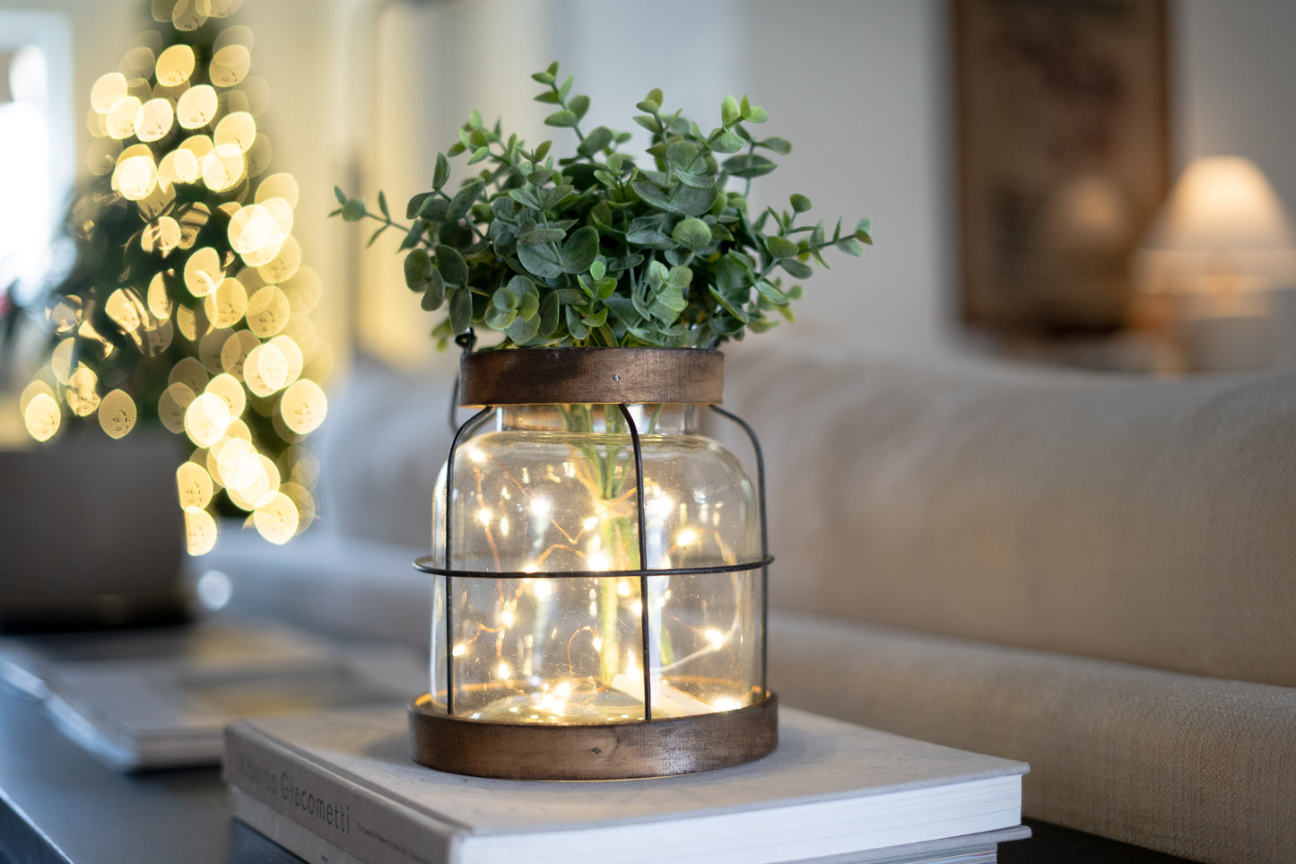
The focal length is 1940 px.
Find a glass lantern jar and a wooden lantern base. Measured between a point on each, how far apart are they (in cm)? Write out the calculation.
Glass lantern jar: pixel (597, 567), depth ≈ 92.7 cm
Wooden lantern base: pixel (591, 745), depth ≈ 89.4 cm
Difference in the image plane ≈ 8.0 cm
Depth difference = 92.7 − 89.4 = 3.3 cm
Distance = √(difference in the image plane² + depth difference²) = √(8.0² + 3.3²) = 8.7 cm
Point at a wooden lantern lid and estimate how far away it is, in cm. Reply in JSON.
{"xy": [591, 377], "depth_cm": 92.0}
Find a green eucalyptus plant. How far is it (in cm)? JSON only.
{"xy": [606, 233], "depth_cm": 94.9}
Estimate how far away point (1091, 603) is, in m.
1.039
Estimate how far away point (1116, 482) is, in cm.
102.7
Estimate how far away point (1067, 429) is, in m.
1.088
